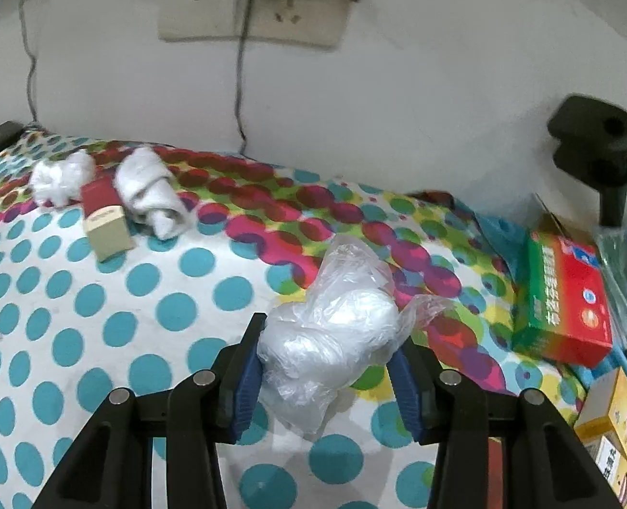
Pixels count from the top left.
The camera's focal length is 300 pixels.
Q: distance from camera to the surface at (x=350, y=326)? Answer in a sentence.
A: Looking through the camera, the surface at (x=350, y=326) is about 9.8 cm away.
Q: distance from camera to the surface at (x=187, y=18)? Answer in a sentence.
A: Looking through the camera, the surface at (x=187, y=18) is about 17.8 cm away.
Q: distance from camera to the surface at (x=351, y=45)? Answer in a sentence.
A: Looking through the camera, the surface at (x=351, y=45) is about 18.4 cm away.
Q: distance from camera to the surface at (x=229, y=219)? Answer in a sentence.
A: Looking through the camera, the surface at (x=229, y=219) is about 20.5 cm away.
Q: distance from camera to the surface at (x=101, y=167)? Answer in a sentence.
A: Looking through the camera, the surface at (x=101, y=167) is about 23.5 cm away.
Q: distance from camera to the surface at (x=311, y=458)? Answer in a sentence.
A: Looking through the camera, the surface at (x=311, y=458) is about 10.7 cm away.
